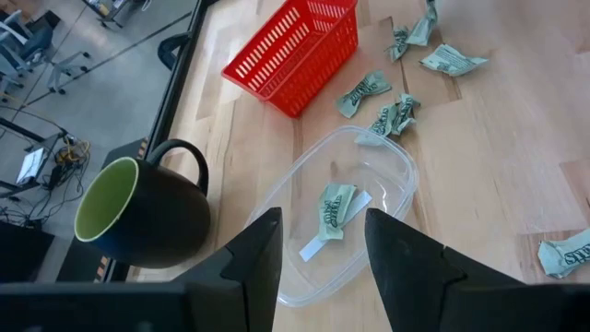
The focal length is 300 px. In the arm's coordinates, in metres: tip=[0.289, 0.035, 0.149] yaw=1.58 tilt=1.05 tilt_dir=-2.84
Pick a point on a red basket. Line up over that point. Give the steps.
Red basket: pixel (300, 47)
Where the gripper would land: (402, 303)
Gap right in the image ≈ -0.066 m
Gap up in the image ≈ 0.331 m
Image right, in the arm's axes = (cos(yaw), sin(yaw)) = (cos(1.58), sin(1.58)) = (-0.009, 1.000)
Image up, in the arm's axes = (-sin(yaw), cos(yaw)) = (-1.000, -0.009)
Move = gap right * image right + gap up * image up = -0.066 * (-0.009, 1.000) + 0.331 * (-1.000, -0.009) = (-0.330, -0.069) m
Target = tip + move = (0.289, 0.035) + (-0.330, -0.069) = (-0.041, -0.034) m
Distance to move = sqrt((-0.330)^2 + (-0.069)^2) = 0.337 m
Lined up before the move (within 0.02 m)? 0.337 >= 0.02, so no
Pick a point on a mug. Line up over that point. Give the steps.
Mug: pixel (142, 216)
Where the gripper would land: (402, 303)
Gap right in the image ≈ -0.190 m
Gap up in the image ≈ 0.071 m
Image right, in the arm's axes = (cos(yaw), sin(yaw)) = (cos(1.58), sin(1.58)) = (-0.009, 1.000)
Image up, in the arm's axes = (-sin(yaw), cos(yaw)) = (-1.000, -0.009)
Move = gap right * image right + gap up * image up = -0.190 * (-0.009, 1.000) + 0.071 * (-1.000, -0.009) = (-0.069, -0.191) m
Target = tip + move = (0.289, 0.035) + (-0.069, -0.191) = (0.220, -0.156) m
Distance to move = sqrt((-0.069)^2 + (-0.191)^2) = 0.203 m
Lined up before the move (within 0.02 m)? 0.203 >= 0.02, so no
